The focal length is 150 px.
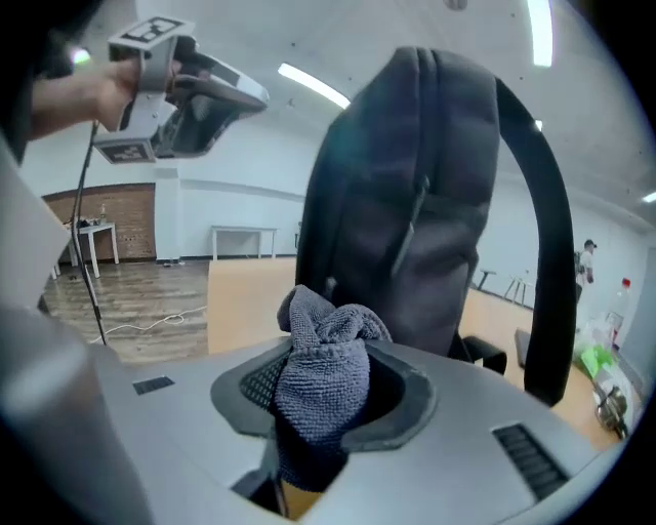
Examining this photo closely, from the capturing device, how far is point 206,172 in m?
2.180

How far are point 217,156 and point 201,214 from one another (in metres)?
1.125

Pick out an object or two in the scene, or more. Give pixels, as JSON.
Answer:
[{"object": "bunched grey cloth", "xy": [328, 355]}]

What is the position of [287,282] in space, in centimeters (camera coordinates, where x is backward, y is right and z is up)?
(-39.0, -9.6, -5.8)

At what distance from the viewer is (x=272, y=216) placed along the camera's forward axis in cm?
323.8

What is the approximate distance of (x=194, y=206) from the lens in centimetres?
223.7

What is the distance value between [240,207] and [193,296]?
201.1 cm

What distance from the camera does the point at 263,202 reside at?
9.972 ft

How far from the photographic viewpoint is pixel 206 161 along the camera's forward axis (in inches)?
82.89

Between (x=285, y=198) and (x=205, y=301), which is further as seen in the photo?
(x=285, y=198)

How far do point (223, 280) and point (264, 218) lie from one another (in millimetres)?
3146

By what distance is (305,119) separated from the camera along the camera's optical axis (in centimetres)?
268.4

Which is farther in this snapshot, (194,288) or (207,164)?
(207,164)

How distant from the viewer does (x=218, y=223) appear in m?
2.617

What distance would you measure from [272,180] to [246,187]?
556mm

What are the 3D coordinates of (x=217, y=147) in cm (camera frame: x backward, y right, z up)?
(-212.6, -195.4, 206.8)

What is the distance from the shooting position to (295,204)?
3.464 m

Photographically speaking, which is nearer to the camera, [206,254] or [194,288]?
[194,288]
